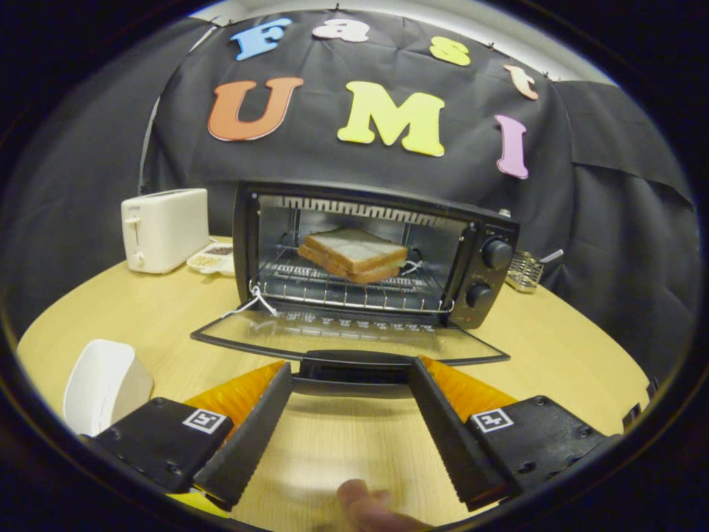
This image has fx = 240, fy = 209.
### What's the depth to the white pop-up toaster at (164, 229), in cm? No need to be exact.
About 33 centimetres.

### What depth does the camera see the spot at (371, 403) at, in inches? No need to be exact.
It's 7 inches away.

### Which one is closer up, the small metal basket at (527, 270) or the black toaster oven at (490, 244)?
The closer one is the black toaster oven.

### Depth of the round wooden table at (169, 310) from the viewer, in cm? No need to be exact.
I'd estimate 26 centimetres.

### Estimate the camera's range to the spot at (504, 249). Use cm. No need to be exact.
Its depth is about 24 centimetres.

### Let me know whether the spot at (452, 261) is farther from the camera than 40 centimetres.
nope

